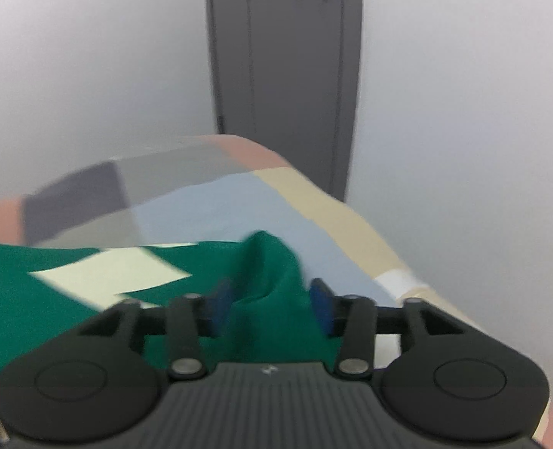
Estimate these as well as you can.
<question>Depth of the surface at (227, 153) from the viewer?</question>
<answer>Around 39.1 cm</answer>
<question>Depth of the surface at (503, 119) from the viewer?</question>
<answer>Around 42.8 cm</answer>
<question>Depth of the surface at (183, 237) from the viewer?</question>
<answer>Around 25.9 cm</answer>
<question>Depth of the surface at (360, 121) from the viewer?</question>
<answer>Around 75.9 cm</answer>
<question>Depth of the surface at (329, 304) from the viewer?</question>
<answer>Around 10.0 cm</answer>
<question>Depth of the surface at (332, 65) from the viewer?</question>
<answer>Around 74.9 cm</answer>
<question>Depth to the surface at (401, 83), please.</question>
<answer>Around 60.1 cm</answer>
